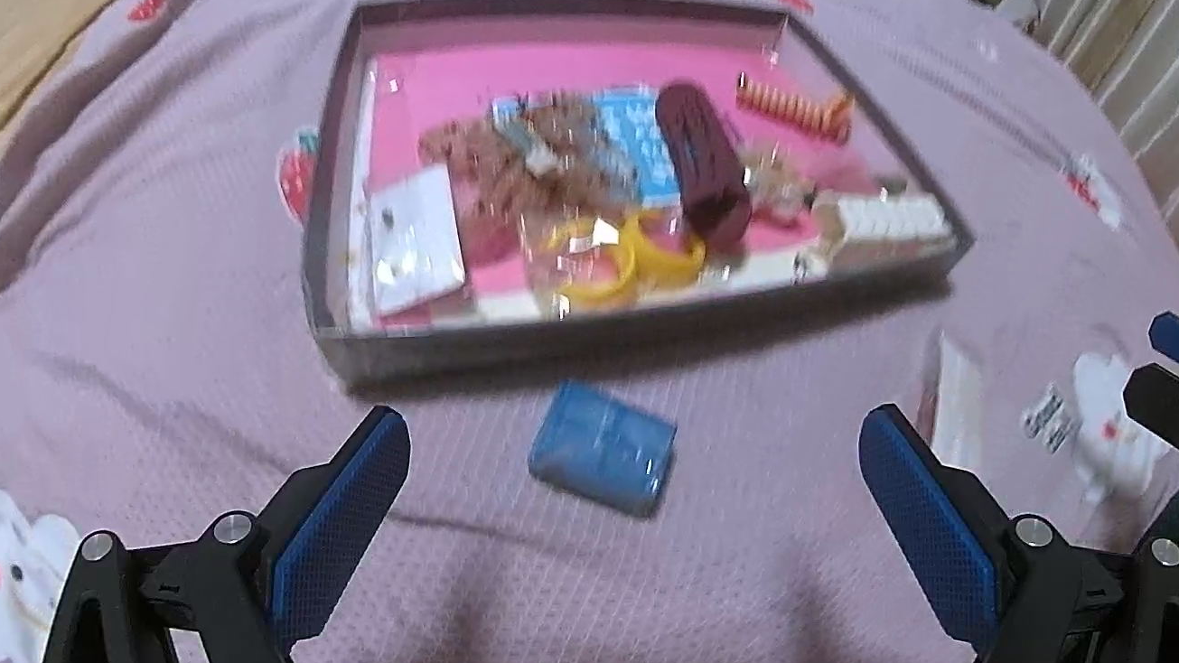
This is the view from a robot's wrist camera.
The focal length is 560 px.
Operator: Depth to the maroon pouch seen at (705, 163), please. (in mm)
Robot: 260 millimetres
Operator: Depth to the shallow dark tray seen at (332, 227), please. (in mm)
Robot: 205 millimetres
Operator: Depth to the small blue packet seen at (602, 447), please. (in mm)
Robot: 174 millimetres
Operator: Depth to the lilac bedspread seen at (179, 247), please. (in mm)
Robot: 196 millimetres
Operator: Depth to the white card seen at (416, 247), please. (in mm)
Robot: 211 millimetres
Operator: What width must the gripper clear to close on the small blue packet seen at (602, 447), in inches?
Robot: 1.8 inches
